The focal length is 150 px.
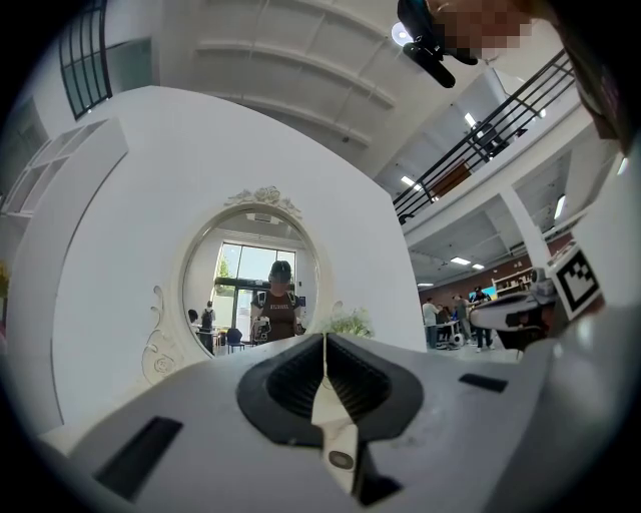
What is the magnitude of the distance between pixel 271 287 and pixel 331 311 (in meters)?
0.22

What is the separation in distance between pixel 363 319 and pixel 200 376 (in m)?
0.41

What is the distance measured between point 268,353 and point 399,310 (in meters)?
0.77

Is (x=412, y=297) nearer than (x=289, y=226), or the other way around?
(x=289, y=226)

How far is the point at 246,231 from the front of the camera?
0.54 m

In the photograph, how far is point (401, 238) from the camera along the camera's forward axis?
37.90 inches

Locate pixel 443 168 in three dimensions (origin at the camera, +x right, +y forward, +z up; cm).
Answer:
(244.7, 229.6, 175.5)

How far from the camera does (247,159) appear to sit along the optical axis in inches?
25.40

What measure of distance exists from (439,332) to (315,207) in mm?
6583

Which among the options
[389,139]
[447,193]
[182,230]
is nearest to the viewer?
[182,230]

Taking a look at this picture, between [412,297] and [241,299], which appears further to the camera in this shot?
[412,297]

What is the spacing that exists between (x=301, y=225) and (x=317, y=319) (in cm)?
35.0

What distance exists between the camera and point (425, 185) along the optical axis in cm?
254.6

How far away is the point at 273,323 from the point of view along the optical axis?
17.84 inches

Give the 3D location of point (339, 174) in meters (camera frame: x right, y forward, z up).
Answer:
(0.115, 0.926, 0.537)

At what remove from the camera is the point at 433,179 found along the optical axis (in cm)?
245.1

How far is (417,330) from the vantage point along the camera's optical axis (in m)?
0.70

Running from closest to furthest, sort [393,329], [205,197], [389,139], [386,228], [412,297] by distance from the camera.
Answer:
[205,197] → [393,329] → [412,297] → [386,228] → [389,139]

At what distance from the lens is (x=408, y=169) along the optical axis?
3875 millimetres

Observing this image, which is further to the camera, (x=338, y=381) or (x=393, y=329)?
(x=393, y=329)

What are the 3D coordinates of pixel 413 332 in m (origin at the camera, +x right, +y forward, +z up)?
(0.482, 0.675, -0.404)

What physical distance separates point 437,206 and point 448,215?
0.26 metres

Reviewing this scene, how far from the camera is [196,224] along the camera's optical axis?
422 millimetres
